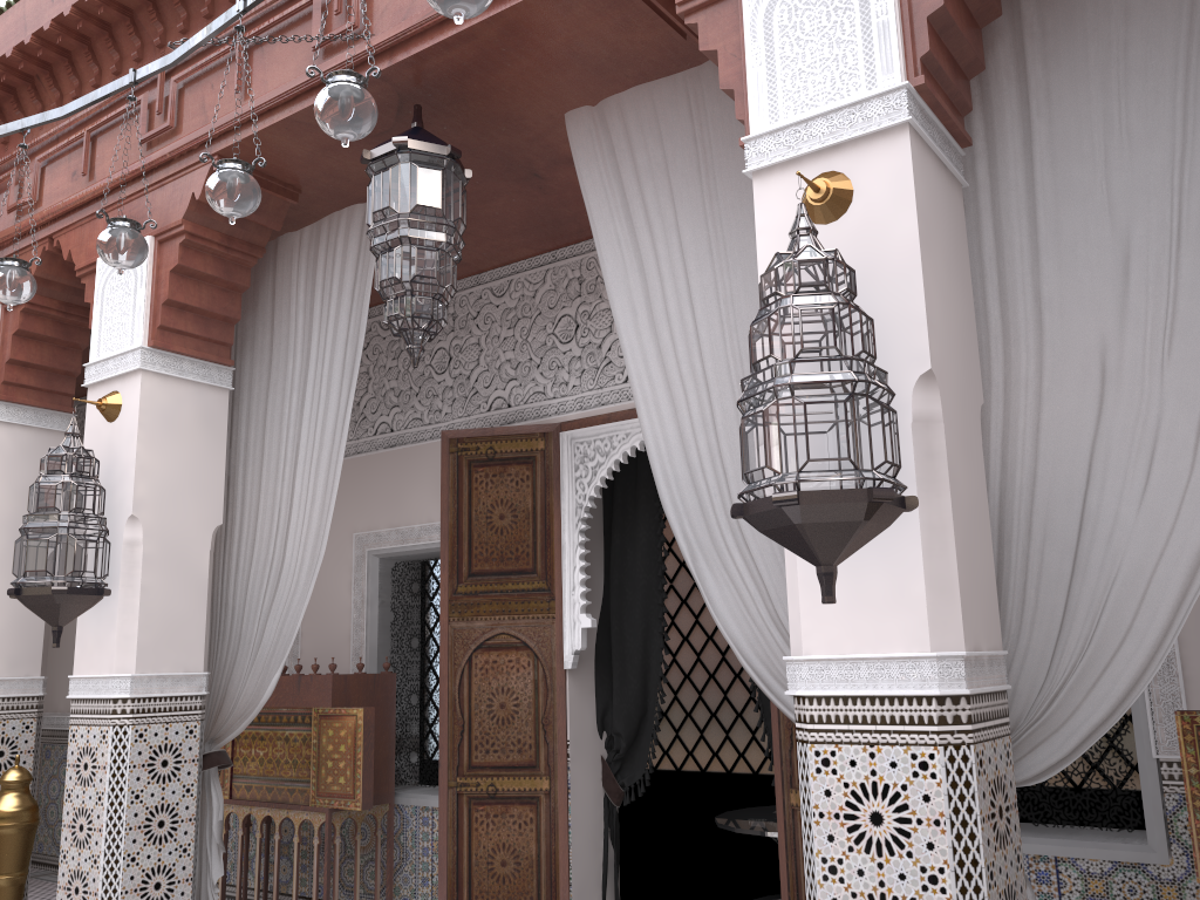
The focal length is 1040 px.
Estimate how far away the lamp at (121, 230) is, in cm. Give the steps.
Endpoints: (134, 69), (140, 264)
True size ~ 33.0 cm
Size in the image = sqrt((140 - 134)**2 + (264 - 69)**2) = 195 px
Distance from the camera = focal length * true size / size in the image = 1040 * 33.0 / 195 = 176.0 cm
